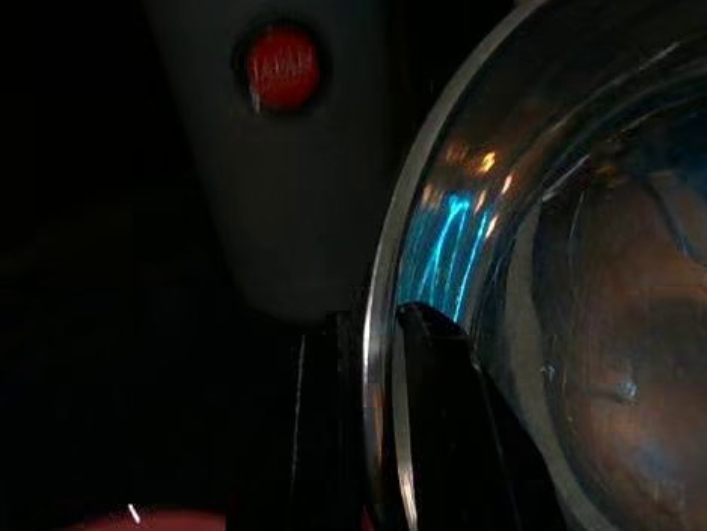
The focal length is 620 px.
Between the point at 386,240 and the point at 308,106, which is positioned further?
the point at 308,106

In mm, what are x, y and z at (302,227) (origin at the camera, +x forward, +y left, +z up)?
(357, 30, 23)

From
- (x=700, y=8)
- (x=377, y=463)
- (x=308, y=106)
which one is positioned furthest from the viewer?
(x=308, y=106)

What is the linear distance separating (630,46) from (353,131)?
21.9 cm

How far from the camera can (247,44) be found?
299 millimetres

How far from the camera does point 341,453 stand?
75 millimetres

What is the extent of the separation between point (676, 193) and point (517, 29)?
6.4cm

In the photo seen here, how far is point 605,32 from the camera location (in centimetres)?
12.1

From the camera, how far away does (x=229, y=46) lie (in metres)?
0.300

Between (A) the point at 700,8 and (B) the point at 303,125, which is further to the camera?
(B) the point at 303,125

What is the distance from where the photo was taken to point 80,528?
276 millimetres

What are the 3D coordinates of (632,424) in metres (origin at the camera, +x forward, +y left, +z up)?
(0.132, -0.059, -0.033)

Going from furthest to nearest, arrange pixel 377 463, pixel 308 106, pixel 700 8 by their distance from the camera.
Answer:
pixel 308 106 > pixel 700 8 > pixel 377 463

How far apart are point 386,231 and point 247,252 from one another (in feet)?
0.953

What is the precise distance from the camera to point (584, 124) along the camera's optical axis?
135 mm

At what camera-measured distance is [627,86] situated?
0.440 feet

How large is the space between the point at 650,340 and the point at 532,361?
0.028m

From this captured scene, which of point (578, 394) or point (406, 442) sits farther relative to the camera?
point (578, 394)

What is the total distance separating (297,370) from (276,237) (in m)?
0.283

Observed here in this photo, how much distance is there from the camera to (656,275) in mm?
140

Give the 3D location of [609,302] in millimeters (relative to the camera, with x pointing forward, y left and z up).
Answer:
(137, -56, -8)

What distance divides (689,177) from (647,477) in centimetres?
6.8

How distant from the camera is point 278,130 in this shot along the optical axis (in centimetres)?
32.1
